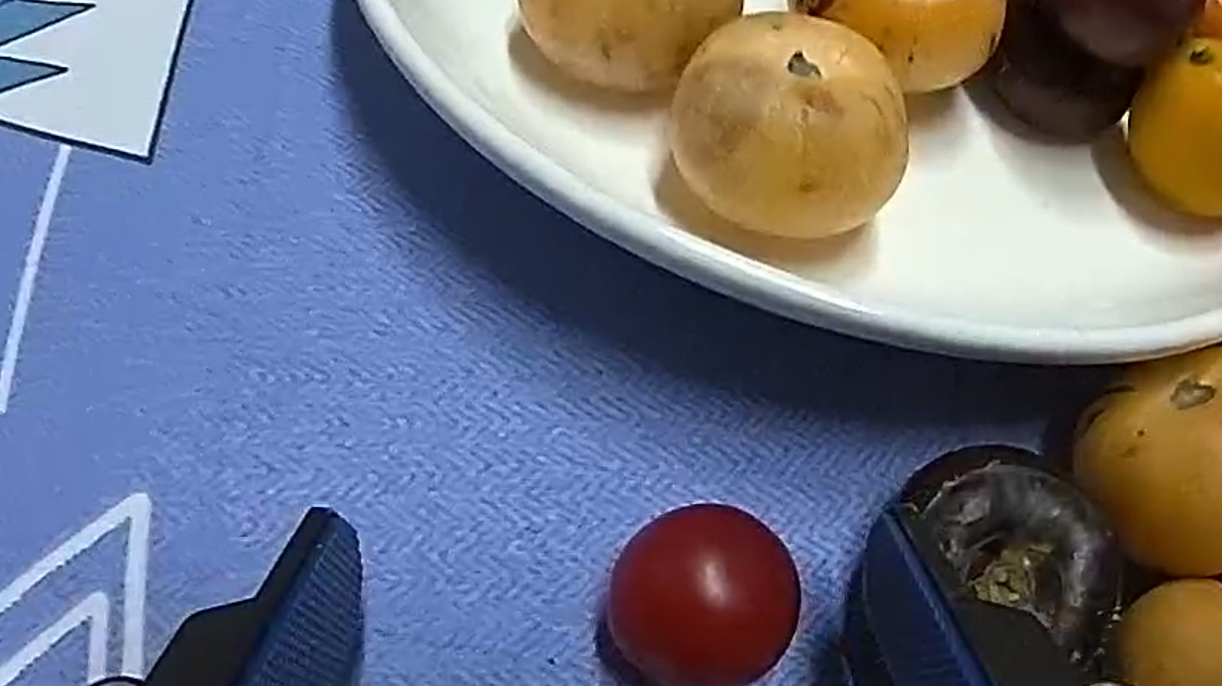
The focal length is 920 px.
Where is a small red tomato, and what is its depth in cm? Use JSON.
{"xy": [703, 600], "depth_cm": 11.5}
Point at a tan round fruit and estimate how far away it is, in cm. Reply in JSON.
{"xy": [1203, 458], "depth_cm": 11.8}
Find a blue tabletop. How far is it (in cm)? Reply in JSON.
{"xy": [315, 346], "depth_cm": 15.6}
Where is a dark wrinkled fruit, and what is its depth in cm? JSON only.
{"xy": [1024, 555], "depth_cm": 12.2}
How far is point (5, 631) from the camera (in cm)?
12.1
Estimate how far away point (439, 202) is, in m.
0.176
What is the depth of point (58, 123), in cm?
18.2
